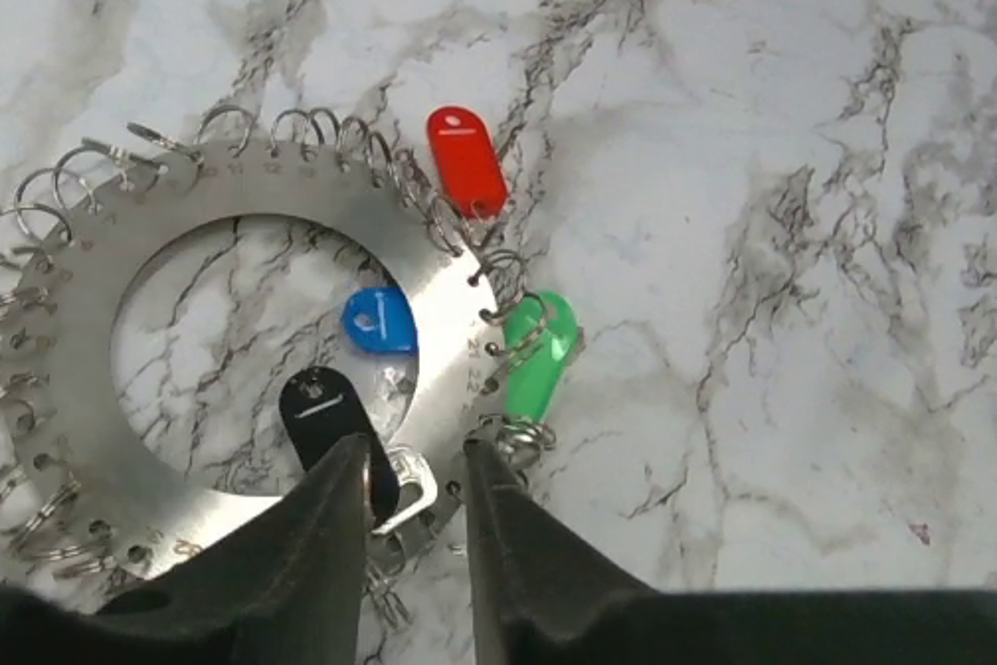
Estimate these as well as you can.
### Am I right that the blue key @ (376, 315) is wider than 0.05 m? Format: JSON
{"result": false}

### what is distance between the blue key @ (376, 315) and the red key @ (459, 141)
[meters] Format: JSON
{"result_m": 0.076}

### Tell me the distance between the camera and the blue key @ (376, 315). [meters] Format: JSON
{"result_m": 0.235}

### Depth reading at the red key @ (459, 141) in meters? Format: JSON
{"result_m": 0.270}

